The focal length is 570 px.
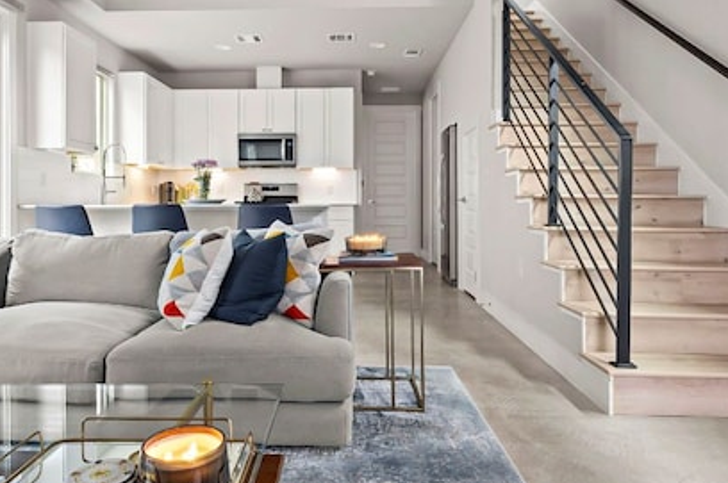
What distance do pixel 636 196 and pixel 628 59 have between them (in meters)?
1.29

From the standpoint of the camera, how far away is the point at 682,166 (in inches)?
149

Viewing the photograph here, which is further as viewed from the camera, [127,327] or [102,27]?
[102,27]

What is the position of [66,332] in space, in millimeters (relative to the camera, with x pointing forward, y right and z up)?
(2094, -1116, -339)

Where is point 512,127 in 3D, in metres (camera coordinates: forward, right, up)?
(4.07, 1.06, 0.82)

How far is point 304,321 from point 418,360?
1.24 metres

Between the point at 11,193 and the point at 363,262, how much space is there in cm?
334

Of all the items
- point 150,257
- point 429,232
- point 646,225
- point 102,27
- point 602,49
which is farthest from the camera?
point 429,232

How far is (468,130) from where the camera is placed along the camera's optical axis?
5.63 metres

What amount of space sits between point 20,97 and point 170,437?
438 centimetres

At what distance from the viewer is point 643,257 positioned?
340cm

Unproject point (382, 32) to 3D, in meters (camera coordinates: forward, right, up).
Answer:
(5.92, 0.19, 2.23)

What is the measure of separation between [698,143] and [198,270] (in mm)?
3125

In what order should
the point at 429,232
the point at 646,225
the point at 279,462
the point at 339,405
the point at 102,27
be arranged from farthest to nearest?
the point at 429,232
the point at 102,27
the point at 646,225
the point at 339,405
the point at 279,462

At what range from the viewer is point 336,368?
2.06m

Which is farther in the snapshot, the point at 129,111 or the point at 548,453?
the point at 129,111

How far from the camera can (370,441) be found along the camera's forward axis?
2227mm

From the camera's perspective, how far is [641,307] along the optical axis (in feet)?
9.96

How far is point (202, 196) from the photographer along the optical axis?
5397 millimetres

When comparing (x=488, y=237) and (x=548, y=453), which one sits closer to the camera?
(x=548, y=453)

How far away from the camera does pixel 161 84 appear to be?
21.5 feet

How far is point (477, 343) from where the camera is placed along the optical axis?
3849 millimetres

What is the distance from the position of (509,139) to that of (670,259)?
1.33 metres
